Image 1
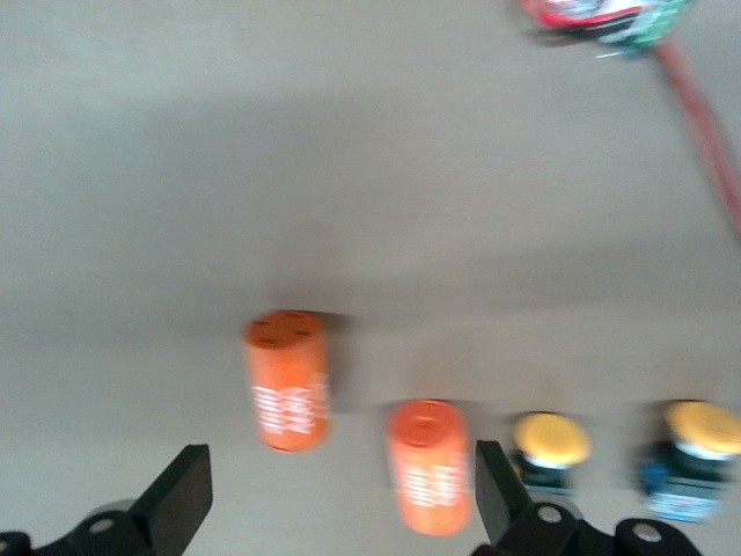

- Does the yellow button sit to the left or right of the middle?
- Right.
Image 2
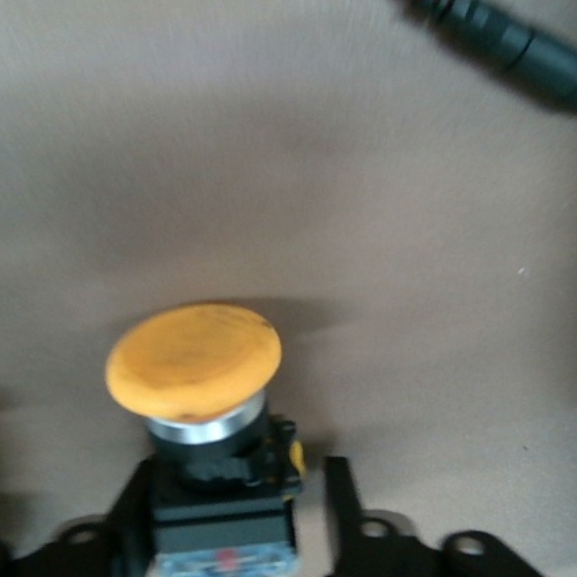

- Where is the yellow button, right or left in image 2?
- Left.
